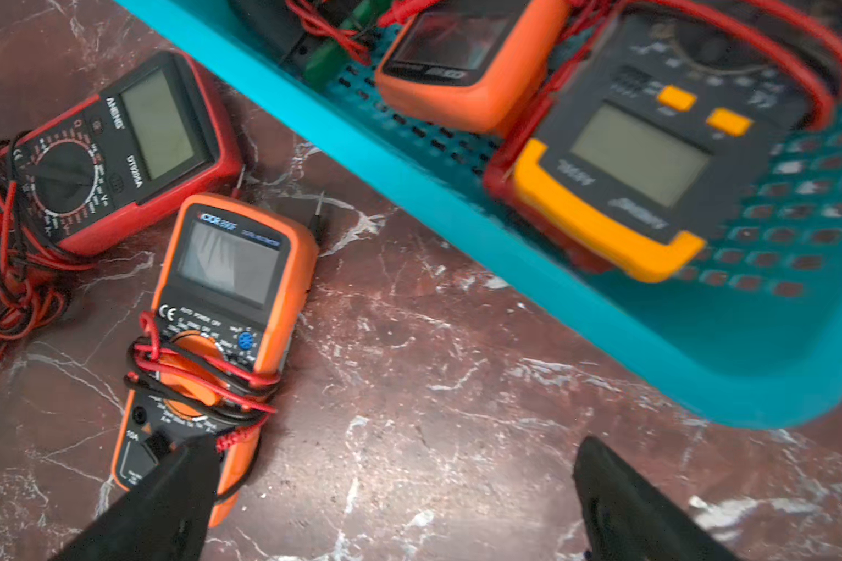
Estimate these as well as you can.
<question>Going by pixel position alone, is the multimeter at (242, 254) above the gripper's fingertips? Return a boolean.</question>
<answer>True</answer>
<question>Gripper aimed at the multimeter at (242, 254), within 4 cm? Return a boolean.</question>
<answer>False</answer>
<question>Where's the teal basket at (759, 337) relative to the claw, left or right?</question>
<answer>right</answer>
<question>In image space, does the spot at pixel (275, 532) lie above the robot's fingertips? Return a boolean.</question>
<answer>False</answer>
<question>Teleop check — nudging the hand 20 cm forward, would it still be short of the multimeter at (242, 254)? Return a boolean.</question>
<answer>False</answer>
